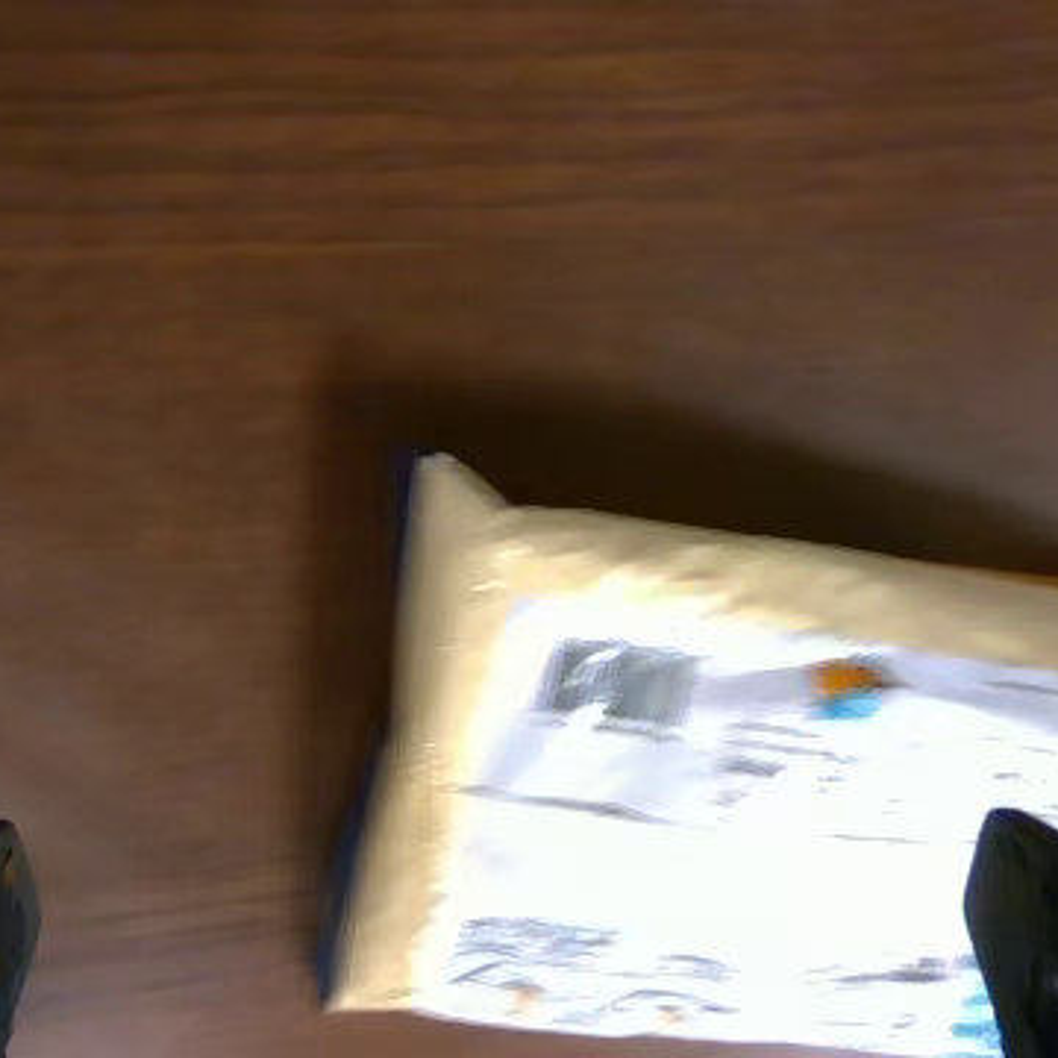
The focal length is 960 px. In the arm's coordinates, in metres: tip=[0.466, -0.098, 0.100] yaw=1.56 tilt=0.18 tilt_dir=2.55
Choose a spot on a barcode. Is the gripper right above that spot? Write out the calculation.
Barcode: pixel (612, 677)
Where the gripper would land: (462, 597)
Gap right in the picture: about 0.026 m
Gap up in the picture: about -0.017 m
Picture right, in the arm's axes = (cos(yaw), sin(yaw)) = (cos(1.56), sin(1.56)) = (0.011, 1.000)
Picture up, in the arm's axes = (-sin(yaw), cos(yaw)) = (-1.000, 0.011)
Move = gap right * picture right + gap up * picture up = 0.026 * (0.011, 1.000) + (-0.017) * (-1.000, 0.011) = (0.017, 0.026) m
Target = tip + move = (0.466, -0.098) + (0.017, 0.026) = (0.483, -0.072) m
Length of the move = sqrt(0.017^2 + 0.026^2) = 0.031 m
Lined up (within 0.02 m)? 0.031 >= 0.02, so no
